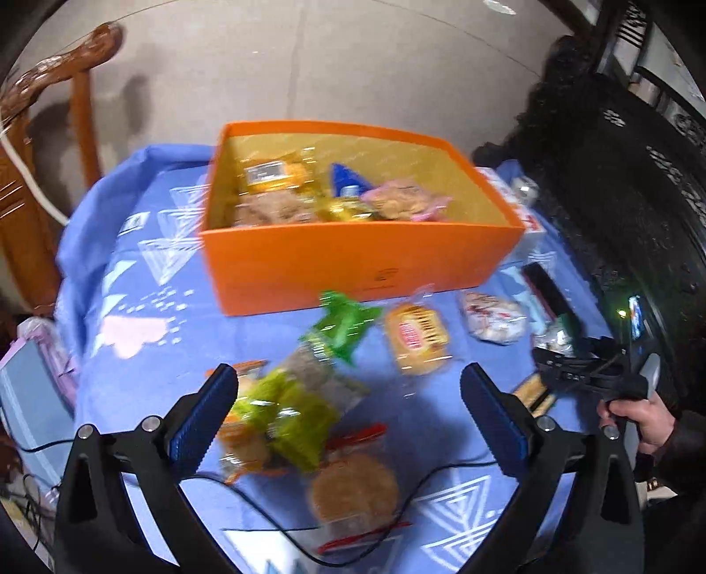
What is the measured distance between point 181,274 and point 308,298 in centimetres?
15.9

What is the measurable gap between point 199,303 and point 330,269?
149 mm

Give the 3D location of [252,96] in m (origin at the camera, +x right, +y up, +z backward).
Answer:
(-0.169, 0.337, -0.362)

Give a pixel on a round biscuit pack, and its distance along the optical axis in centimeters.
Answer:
[353,490], 17.3 centimeters

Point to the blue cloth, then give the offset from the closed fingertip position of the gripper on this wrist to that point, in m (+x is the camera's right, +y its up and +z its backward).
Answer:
(145, 309), offset (-0.224, 0.014, -0.107)

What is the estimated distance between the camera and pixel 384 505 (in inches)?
6.65

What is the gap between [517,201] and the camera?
0.372 meters

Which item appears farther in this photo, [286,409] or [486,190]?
[486,190]

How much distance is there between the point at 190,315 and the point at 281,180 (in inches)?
7.90

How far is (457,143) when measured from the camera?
1.724ft

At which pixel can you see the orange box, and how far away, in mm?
[353,261], 231 mm

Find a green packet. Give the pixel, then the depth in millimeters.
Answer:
[343, 327], 243 millimeters

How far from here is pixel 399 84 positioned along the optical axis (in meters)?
0.396

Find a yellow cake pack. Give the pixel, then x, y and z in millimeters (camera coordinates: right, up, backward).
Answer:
[417,338], at (64, -45, -248)

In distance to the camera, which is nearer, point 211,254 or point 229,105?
point 211,254

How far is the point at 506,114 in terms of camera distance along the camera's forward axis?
1.505ft

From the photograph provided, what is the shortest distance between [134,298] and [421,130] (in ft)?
1.910

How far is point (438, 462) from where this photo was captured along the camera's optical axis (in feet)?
0.695

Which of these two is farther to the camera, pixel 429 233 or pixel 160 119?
pixel 160 119

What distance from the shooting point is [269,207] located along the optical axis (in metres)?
0.278

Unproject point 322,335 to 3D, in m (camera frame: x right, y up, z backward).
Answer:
(-0.025, -0.041, -0.248)

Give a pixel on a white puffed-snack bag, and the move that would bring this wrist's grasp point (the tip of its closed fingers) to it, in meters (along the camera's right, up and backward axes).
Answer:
(492, 316), offset (0.159, 0.006, -0.141)

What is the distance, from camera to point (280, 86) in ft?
1.182
